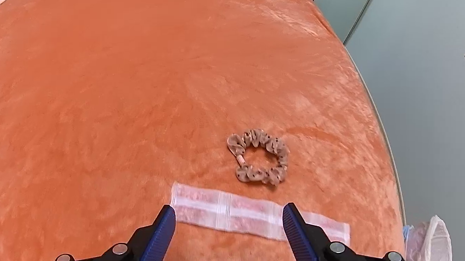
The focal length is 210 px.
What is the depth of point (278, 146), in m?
0.25
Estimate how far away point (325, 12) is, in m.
1.43
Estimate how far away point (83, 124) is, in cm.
20.6
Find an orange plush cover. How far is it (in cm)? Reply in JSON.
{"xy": [80, 121], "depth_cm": 20.6}
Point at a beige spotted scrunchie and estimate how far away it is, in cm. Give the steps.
Position in the image: (254, 137)
Opposite edges: (232, 153), (287, 159)
Span in pixels = √((287 - 232)² + (159 - 153)²) = 55 px
True span ≈ 6.6 cm
Depth = focal length × true span / span in pixels = 210 × 6.6 / 55 = 25.2 cm
